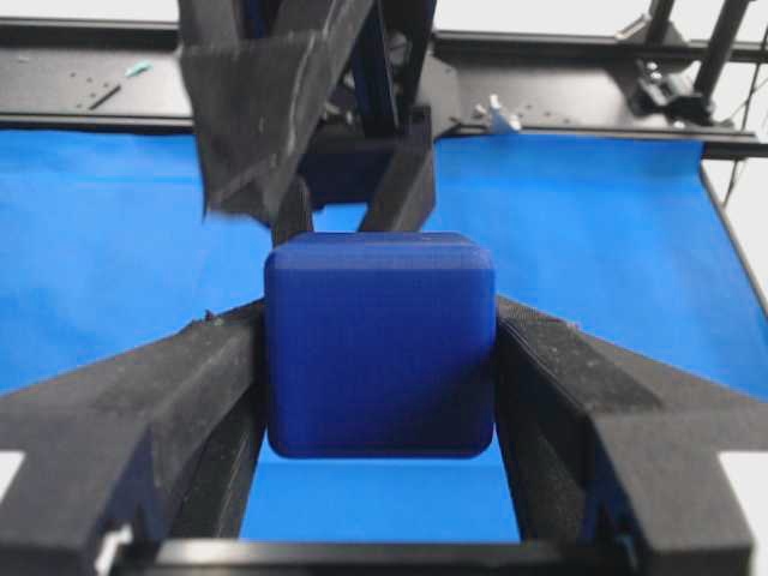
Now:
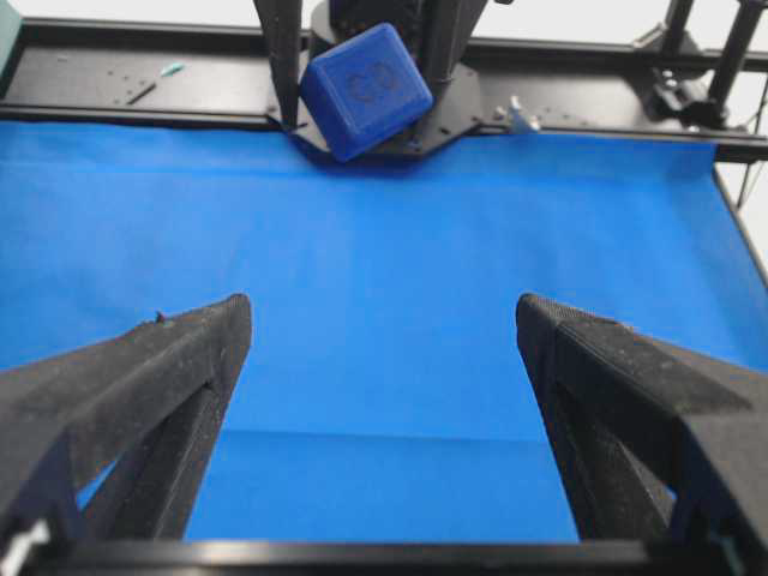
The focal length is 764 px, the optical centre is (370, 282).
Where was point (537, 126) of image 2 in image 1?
[517, 125]
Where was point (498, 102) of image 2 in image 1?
[477, 100]
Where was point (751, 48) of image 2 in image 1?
[739, 38]
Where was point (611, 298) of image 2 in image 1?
[595, 308]
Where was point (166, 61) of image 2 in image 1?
[131, 61]
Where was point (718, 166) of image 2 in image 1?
[704, 164]
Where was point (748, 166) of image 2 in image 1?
[735, 163]
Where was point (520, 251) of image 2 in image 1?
[500, 260]
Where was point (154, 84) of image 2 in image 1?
[118, 86]
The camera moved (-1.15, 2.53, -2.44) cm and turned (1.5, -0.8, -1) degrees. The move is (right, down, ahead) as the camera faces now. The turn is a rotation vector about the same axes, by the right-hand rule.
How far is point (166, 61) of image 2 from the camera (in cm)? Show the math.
Match in image 1: (131, 61)
Lens distortion: small
Without the rotation = (131, 61) rotated by (-1.5, 0.8, 1) degrees = (148, 79)
Parallax in x = 148 − 166 = -18 px
Pixels from centre = 148 − 370 = -222 px
Depth = (focal length × move right − pixels from centre × move ahead) / parallax = (764 × (-1.15) − (-222) × (-2.44)) / (-18) = (-878.6 − 541.68) / (-18) = -1420.28 / (-18) = 78.9 cm
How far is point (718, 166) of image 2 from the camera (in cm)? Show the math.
Match in image 1: (704, 164)
Lens distortion: small
Without the rotation = (704, 164) rotated by (-1.5, 0.8, 1) degrees = (717, 190)
Parallax in y = 190 − 166 = 24 px
Pixels from centre = 190 − 282 = -92 px
Depth = (focal length × move down − pixels from centre × move ahead) / parallax = (764 × 2.53 − (-92) × (-2.44)) / 24 = (1932.92 − 224.48) / 24 = 1708.44 / 24 = 71.2 cm
